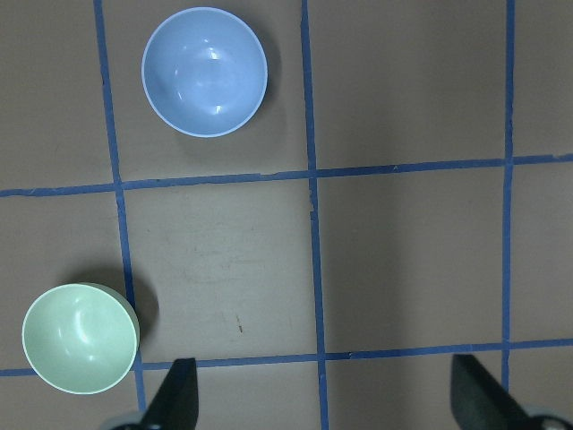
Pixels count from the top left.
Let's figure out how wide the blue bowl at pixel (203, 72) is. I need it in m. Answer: 0.133 m.
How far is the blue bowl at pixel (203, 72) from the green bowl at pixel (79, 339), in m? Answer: 0.370 m.
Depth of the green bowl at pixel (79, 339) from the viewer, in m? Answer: 0.532 m.
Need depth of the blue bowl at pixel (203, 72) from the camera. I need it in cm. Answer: 48.6 cm.
